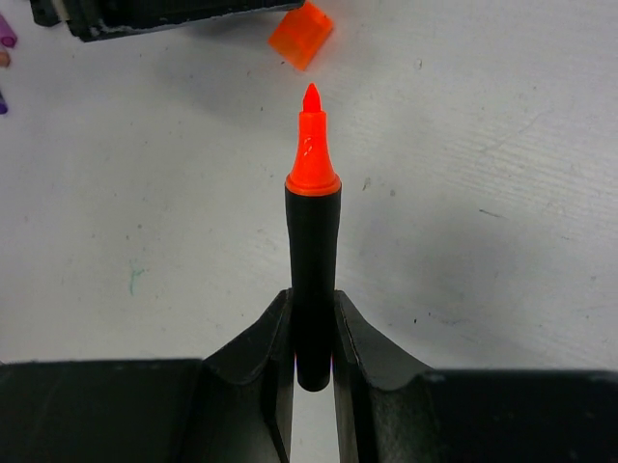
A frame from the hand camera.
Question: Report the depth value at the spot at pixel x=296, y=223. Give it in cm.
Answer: 10.7 centimetres.

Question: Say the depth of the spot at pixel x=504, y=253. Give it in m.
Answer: 0.181 metres.

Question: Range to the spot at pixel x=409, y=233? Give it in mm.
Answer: 198 millimetres.

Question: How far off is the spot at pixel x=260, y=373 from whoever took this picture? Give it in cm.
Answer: 7.3 centimetres.

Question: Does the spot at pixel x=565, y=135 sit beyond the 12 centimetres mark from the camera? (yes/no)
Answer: Yes.

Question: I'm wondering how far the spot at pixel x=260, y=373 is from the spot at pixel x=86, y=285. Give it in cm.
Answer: 28.7 centimetres.

